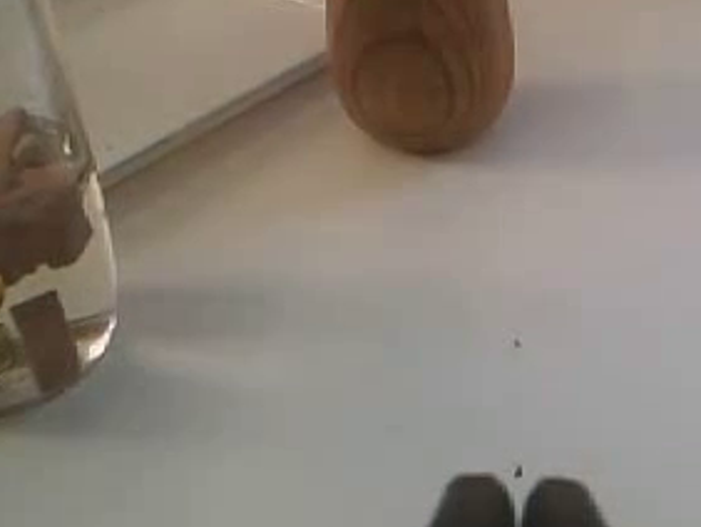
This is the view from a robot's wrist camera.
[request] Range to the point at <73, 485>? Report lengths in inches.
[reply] Close to 13.9 in.
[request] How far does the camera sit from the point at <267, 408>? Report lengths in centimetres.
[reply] 37.0 cm.
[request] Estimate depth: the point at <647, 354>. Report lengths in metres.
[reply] Roughly 0.365 m from the viewpoint.
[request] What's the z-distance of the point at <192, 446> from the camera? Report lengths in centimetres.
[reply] Around 36.1 cm.
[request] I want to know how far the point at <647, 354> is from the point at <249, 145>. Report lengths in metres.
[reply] That's roughly 0.207 m.
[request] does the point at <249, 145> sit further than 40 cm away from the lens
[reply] Yep.
